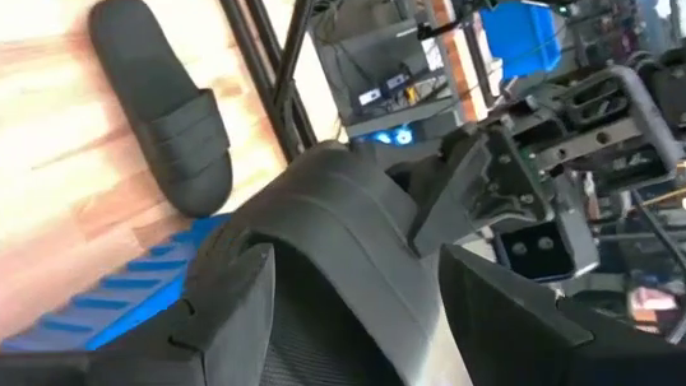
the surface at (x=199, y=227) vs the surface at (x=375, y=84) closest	The surface at (x=199, y=227)
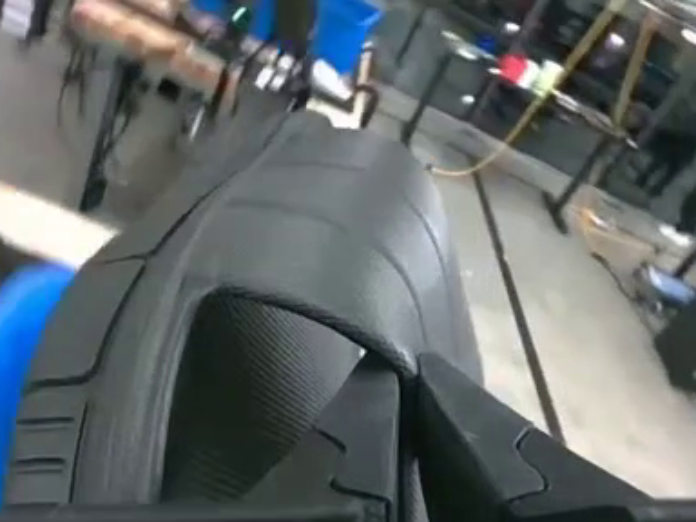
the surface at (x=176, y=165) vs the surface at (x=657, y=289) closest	The surface at (x=176, y=165)
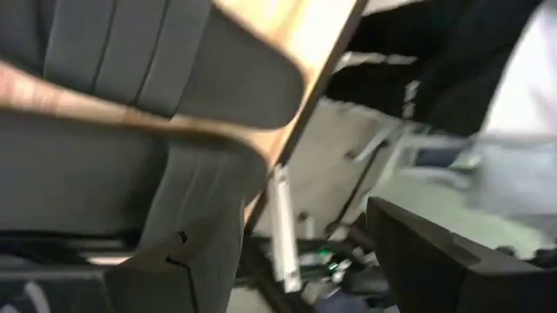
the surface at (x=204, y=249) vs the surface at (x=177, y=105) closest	The surface at (x=204, y=249)
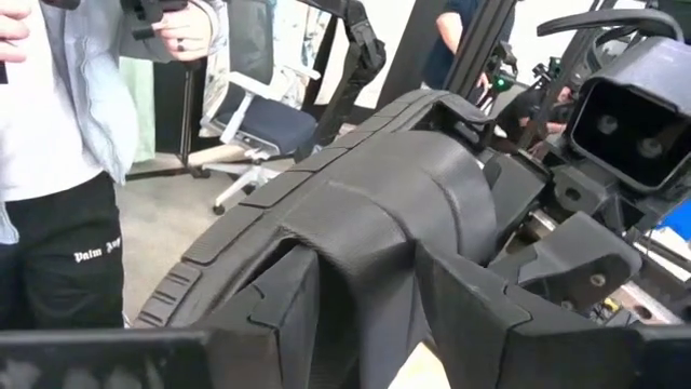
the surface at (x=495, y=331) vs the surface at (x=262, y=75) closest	The surface at (x=495, y=331)
